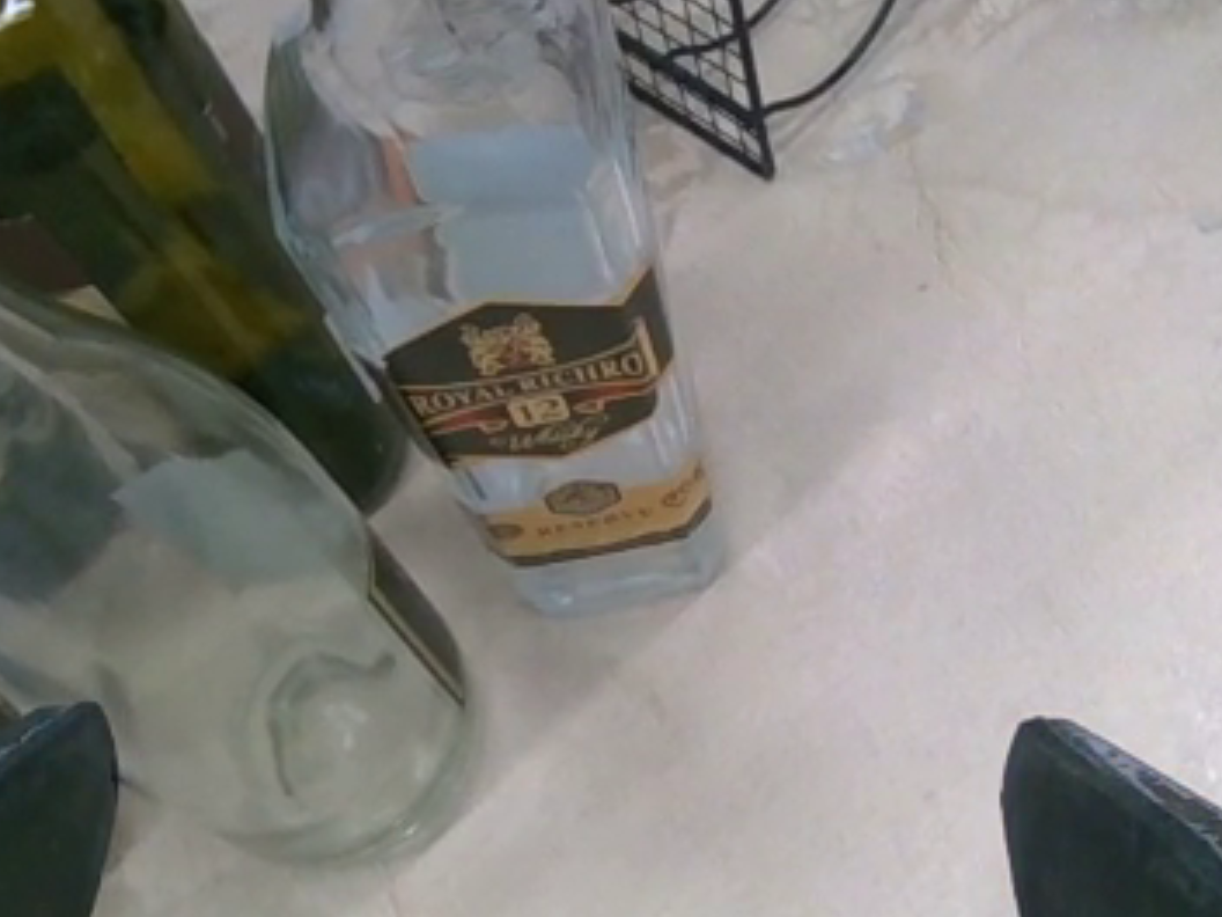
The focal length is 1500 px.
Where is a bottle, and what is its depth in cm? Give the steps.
Location: (463, 206)
Opposite edges: (276, 155), (619, 79)
Apparent size = sqrt((619 - 276)^2 + (155 - 79)^2) = 351 px
Real size ≈ 6.3 cm
Distance = focal length * real size / apparent size = 1500 * 6.3 / 351 = 26.9 cm
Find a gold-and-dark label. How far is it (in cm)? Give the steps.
Location: (532, 373)
Opposite edges: (403, 405), (672, 351)
Apparent size = sqrt((672 - 403)^2 + (405 - 351)^2) = 274 px
Real size ≈ 5.8 cm
Distance = focal length * real size / apparent size = 1500 * 5.8 / 274 = 31.8 cm
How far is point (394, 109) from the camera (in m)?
0.26
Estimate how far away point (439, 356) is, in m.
0.30
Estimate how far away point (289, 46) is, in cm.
26.2
